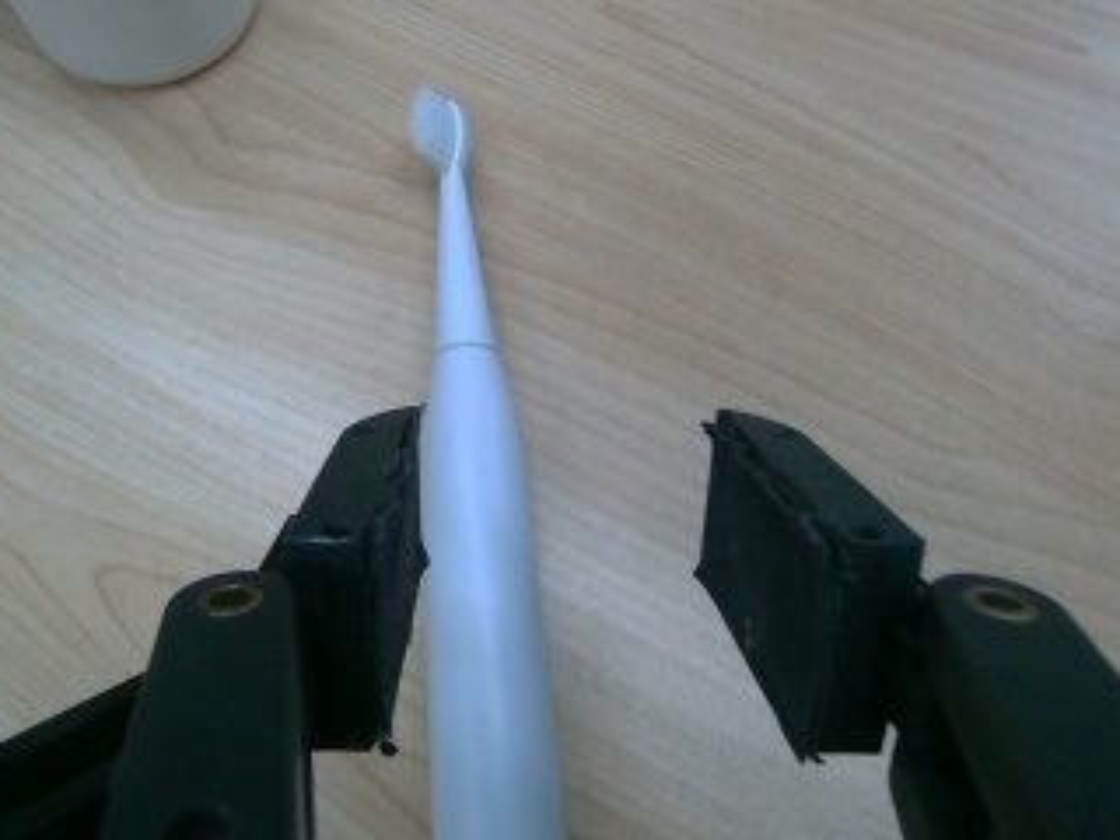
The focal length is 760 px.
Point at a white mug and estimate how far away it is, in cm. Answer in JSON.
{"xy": [134, 40], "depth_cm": 21.5}
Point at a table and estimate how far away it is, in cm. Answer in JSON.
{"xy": [988, 264], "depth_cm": 20.7}
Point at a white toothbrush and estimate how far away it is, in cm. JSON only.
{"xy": [474, 526], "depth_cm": 16.1}
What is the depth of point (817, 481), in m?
0.08
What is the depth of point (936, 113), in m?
0.23
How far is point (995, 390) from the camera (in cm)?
19.3
